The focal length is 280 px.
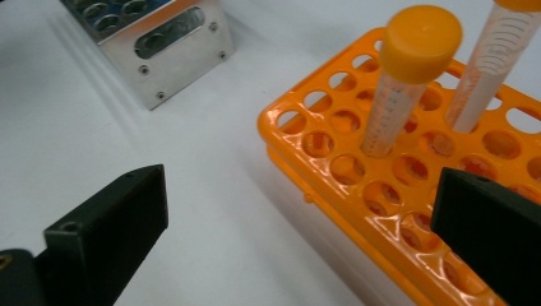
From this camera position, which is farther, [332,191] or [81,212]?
[332,191]

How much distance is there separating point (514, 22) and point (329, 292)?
0.15 meters

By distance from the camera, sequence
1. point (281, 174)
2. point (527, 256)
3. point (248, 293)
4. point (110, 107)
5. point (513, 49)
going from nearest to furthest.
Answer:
point (527, 256)
point (513, 49)
point (248, 293)
point (281, 174)
point (110, 107)

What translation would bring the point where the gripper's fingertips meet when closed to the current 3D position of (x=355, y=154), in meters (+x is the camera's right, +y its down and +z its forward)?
(0.038, -0.008, 0.039)

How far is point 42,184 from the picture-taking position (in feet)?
0.76

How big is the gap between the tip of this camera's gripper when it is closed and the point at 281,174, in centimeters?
9.3

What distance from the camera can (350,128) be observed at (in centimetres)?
16.5

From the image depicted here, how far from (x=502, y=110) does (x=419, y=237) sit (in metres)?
0.09

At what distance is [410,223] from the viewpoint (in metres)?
0.13

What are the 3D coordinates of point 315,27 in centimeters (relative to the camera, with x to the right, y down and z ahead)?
(4.7, -12.9, 28.1)

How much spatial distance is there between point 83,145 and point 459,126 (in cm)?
28.6

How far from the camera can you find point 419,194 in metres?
0.14

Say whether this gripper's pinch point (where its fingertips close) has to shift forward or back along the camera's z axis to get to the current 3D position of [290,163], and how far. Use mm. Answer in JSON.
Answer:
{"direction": "forward", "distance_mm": 51}

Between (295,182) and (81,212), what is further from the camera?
(295,182)

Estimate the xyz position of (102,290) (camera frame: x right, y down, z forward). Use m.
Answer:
(-0.038, 0.031, 0.063)

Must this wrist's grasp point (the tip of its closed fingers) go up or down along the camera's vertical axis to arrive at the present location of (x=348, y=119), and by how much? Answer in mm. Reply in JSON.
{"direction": "up", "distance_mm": 29}

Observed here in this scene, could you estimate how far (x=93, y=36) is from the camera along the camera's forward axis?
0.20 m

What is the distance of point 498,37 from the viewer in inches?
4.07

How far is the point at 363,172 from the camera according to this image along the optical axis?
14.7cm

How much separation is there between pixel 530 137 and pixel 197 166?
0.682ft

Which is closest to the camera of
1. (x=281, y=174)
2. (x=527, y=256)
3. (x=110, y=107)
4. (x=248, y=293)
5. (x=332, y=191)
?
(x=527, y=256)

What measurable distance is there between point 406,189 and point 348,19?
8.25 inches

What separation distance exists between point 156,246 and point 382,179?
154mm

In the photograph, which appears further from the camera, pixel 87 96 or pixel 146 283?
pixel 87 96

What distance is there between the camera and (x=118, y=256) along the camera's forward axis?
68 mm

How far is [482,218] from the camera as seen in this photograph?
2.83 inches

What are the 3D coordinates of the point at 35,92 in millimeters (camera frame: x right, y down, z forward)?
(-248, -65, 290)
